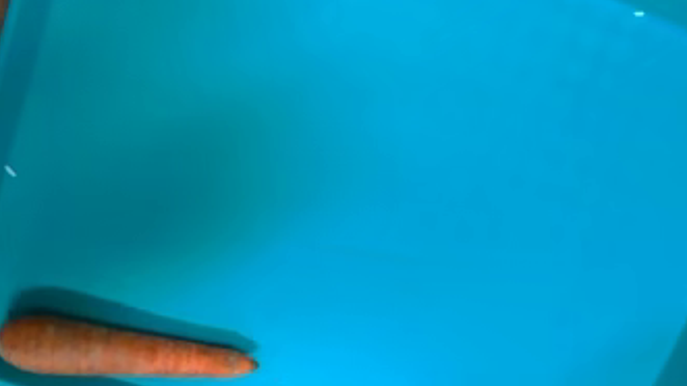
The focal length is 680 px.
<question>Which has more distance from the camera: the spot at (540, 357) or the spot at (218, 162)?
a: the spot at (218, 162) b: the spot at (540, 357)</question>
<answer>b</answer>
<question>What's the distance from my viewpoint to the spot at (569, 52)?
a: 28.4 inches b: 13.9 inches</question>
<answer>b</answer>
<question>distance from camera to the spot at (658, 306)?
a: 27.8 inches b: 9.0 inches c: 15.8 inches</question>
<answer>c</answer>
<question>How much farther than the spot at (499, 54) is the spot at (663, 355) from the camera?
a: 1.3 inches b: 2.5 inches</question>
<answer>b</answer>
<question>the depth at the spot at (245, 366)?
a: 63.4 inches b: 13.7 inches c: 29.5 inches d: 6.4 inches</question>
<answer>b</answer>
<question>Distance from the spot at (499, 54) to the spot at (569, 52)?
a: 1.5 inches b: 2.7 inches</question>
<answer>a</answer>
